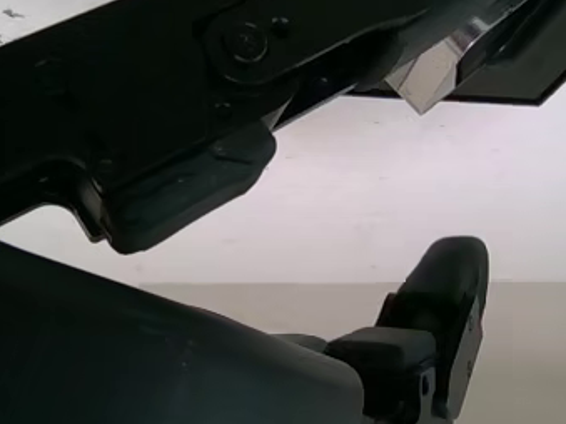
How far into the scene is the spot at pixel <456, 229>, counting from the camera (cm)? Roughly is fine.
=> It's about 52 centimeters away.
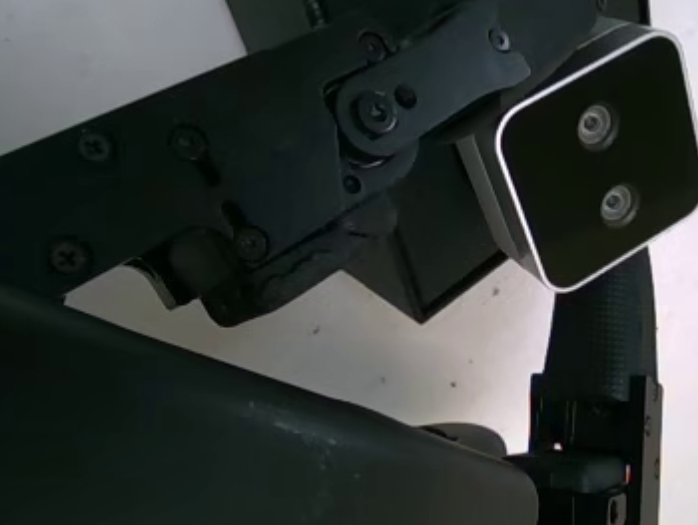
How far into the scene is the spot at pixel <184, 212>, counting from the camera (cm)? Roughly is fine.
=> It's about 8 centimeters away.
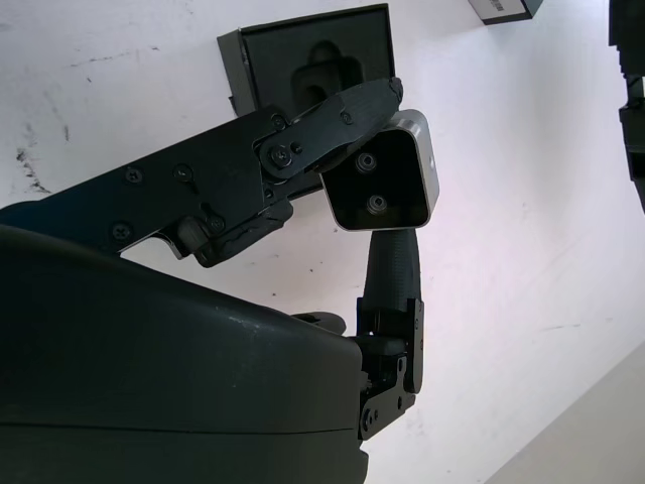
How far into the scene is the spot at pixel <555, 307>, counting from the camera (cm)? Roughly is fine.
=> It's about 50 centimeters away.
